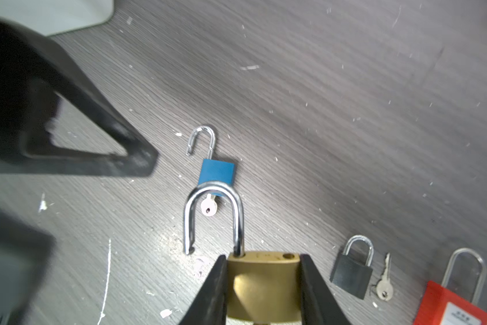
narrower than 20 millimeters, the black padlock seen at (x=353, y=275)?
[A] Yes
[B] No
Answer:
B
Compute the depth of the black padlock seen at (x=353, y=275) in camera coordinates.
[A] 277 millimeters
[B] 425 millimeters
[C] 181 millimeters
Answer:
C
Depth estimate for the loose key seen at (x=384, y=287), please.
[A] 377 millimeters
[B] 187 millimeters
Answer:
B
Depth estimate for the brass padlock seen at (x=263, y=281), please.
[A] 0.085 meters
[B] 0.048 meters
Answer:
A
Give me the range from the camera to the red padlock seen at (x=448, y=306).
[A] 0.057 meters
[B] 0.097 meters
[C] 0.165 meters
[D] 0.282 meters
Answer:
C
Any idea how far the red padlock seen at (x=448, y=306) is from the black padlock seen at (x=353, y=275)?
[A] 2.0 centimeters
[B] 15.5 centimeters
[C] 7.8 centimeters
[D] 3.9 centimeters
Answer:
C
